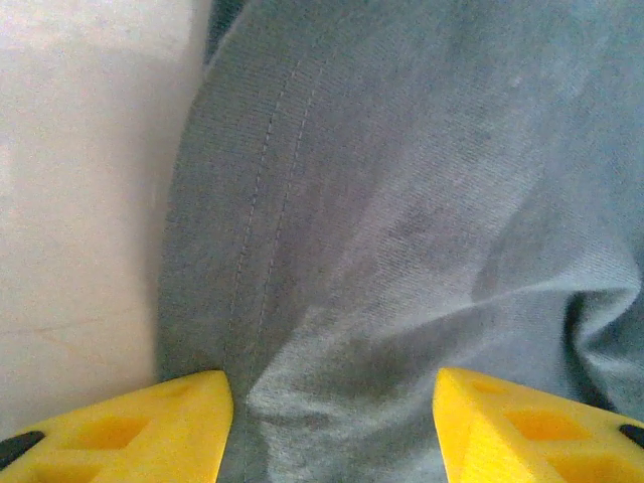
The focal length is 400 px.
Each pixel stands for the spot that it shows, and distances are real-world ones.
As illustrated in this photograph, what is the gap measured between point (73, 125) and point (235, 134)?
27 millimetres

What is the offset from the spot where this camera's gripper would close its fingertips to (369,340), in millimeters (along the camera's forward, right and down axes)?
(4, 10, -10)

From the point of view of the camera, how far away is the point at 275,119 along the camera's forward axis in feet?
0.252

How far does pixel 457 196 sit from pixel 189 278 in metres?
0.063

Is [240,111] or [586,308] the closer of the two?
[240,111]

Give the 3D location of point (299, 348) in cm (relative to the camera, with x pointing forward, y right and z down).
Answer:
(8.9, -0.5, 2.4)

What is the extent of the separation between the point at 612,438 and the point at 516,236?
0.054m

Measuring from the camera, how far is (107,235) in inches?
2.86

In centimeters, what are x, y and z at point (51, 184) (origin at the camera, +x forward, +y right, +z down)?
(6.7, -4.6, -1.0)

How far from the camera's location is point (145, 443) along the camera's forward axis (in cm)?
6.1

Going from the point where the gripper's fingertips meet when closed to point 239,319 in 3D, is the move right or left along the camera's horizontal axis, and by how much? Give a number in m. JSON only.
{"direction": "left", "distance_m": 0.019}

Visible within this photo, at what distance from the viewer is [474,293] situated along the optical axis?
0.105 meters

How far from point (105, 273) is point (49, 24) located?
0.137ft

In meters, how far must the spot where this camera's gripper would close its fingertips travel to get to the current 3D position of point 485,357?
0.052

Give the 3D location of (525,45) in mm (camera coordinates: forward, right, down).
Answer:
(93, 48, -47)

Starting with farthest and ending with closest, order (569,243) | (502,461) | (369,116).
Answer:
(569,243) > (369,116) > (502,461)

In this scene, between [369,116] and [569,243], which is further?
[569,243]

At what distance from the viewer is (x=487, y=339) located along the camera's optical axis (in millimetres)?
114

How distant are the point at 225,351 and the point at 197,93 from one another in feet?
0.172

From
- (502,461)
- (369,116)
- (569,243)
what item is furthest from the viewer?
(569,243)

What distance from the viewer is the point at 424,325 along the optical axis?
0.104 m

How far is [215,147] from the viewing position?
0.075 m

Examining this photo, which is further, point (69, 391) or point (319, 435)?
point (319, 435)

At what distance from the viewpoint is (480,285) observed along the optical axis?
104mm

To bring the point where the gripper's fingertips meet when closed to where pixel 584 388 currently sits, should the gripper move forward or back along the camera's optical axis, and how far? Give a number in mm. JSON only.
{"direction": "forward", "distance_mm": 42}

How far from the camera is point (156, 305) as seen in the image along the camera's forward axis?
0.080 m

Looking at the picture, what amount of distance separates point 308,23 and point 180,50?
0.024 metres
